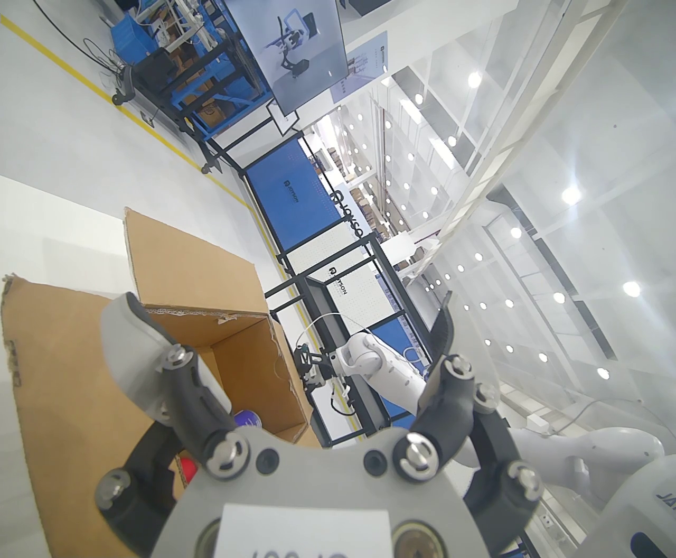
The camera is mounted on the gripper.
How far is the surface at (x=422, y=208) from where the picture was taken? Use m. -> About 5.877 m.
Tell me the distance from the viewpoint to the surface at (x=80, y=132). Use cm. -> 128.4 cm or so.
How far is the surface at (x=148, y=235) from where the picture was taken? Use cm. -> Around 30.2 cm.
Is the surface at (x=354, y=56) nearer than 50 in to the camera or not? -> No
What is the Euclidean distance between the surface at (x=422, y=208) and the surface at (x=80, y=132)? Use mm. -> It comes to 5955 mm.
